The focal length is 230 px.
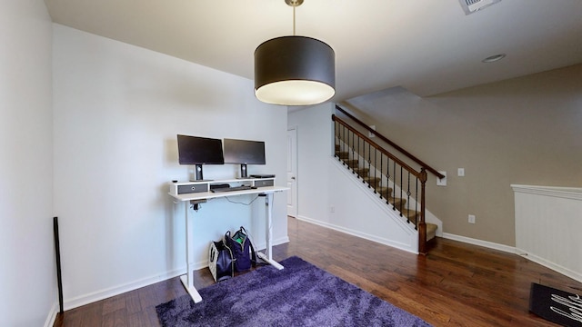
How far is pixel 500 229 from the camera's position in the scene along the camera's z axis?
3.27m

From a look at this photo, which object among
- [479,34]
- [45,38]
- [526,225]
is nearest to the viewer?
[45,38]

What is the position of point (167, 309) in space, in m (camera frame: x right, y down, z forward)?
(-1.03, 1.22, 1.93)

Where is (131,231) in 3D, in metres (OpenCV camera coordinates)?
(-1.54, 0.65, 2.24)

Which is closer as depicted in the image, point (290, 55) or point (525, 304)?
point (290, 55)

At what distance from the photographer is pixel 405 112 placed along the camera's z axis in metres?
4.16

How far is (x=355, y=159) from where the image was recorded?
4.72 metres

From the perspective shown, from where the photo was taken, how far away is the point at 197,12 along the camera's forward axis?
5.81ft

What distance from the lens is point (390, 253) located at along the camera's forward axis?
10.2 feet

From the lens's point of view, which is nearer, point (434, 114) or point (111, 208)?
point (111, 208)

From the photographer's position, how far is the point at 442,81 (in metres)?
3.20

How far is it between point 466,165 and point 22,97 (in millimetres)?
4801

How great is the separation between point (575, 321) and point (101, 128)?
4.20 m

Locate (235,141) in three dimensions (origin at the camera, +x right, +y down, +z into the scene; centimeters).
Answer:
(-66, -27, 276)

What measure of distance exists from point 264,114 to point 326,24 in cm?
158

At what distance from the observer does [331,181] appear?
4.25 meters

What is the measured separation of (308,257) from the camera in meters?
2.97

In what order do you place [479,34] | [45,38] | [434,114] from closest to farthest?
[45,38] < [479,34] < [434,114]

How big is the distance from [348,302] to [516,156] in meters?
3.08

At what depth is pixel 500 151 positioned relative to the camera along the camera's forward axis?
10.7 feet

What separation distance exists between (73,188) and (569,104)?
17.5 ft

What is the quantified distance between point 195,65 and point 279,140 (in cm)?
144
